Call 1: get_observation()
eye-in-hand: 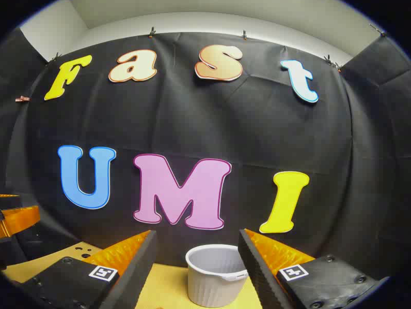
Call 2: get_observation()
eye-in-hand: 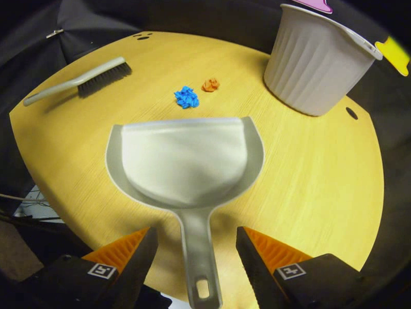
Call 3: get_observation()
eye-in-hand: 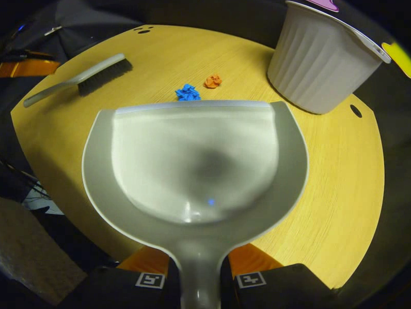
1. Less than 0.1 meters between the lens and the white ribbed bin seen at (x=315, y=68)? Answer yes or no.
no
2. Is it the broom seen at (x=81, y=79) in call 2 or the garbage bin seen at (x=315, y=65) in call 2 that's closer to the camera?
garbage bin
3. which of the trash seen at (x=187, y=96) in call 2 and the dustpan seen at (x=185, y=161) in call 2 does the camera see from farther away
trash
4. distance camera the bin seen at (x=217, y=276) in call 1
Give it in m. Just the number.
0.307
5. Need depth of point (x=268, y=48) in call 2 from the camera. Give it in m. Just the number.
0.467
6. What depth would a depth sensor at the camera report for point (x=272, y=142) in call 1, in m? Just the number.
0.571
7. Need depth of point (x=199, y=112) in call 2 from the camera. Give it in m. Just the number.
0.287
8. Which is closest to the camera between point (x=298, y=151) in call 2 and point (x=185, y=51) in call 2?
point (x=298, y=151) in call 2
